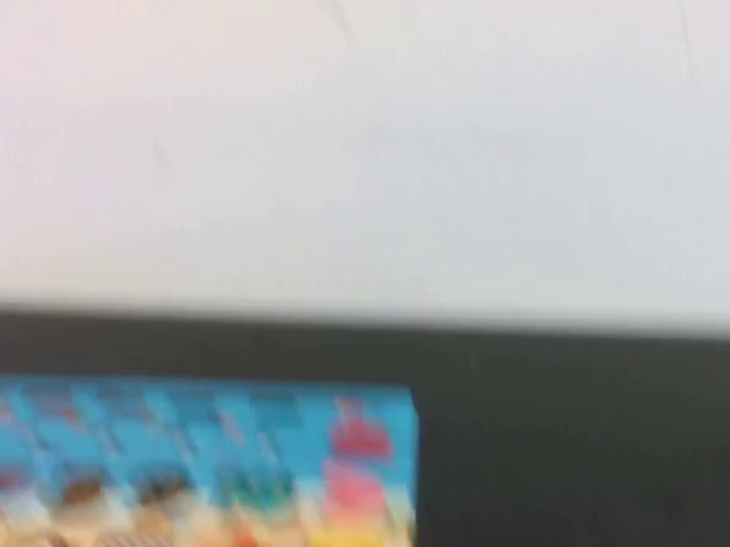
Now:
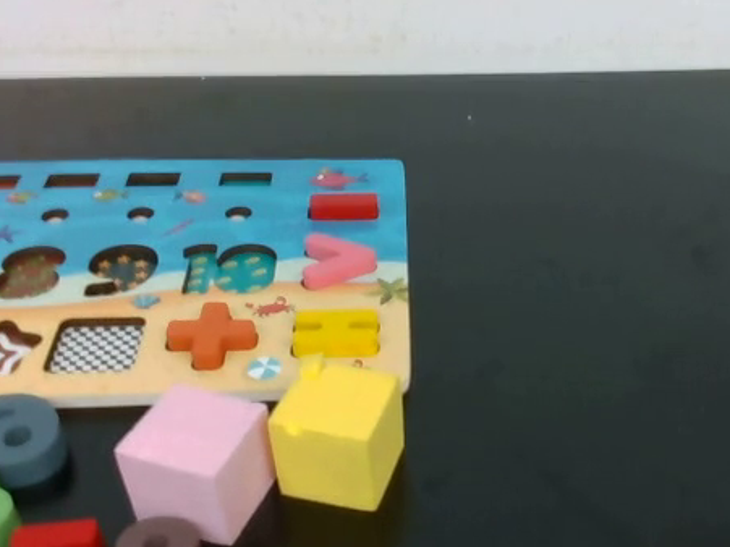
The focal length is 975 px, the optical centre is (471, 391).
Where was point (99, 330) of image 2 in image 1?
[133, 539]
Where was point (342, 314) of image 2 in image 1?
[351, 543]
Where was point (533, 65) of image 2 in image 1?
[532, 308]
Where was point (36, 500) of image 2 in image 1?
out of view
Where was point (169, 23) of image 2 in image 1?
[215, 253]
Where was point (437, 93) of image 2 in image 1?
[446, 329]
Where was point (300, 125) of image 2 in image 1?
[323, 352]
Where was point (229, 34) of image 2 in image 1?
[267, 265]
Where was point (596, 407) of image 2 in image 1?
out of view
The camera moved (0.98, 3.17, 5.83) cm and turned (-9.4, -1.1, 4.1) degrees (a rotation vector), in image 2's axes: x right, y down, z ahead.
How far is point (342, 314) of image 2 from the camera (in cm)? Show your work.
Same point in image 1: (351, 543)
Lens distortion: small
Corrected for the turn = (351, 543) rotated by (9.4, 1.1, -4.1) degrees = (377, 389)
Disparity in y = 389 - 314 = 75 px
Pixels from centre = 389 - 391 = -2 px
Depth = (focal length · move down - pixels from centre · move ahead) / disparity = (975 · 3.17 - (-2) · 5.83) / 75 = (3090.75 - (-11.66)) / 75 = 3102.41 / 75 = 41.4 cm
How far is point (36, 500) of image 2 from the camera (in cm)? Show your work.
Same point in image 1: out of view, so can't triangulate
Depth ≈ 35.2 cm
